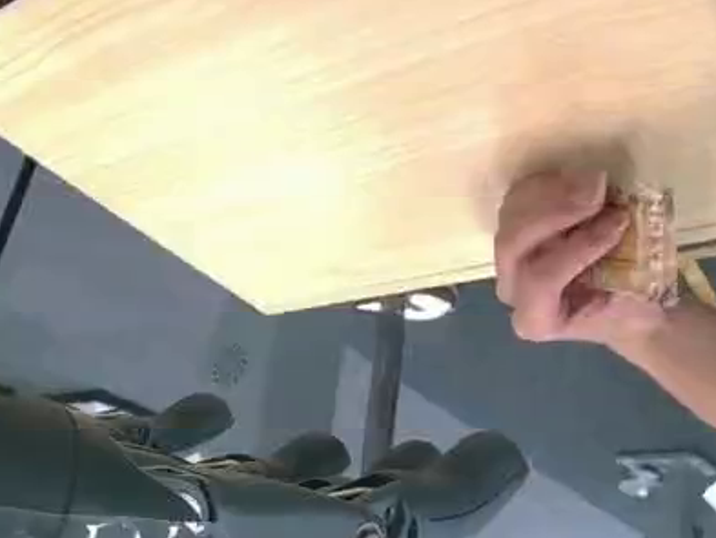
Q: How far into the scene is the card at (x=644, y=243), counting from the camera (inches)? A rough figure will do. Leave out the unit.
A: 16
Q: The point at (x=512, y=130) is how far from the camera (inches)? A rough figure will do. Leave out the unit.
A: 16
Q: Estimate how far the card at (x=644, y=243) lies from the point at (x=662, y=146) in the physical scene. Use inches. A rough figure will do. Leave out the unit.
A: 2
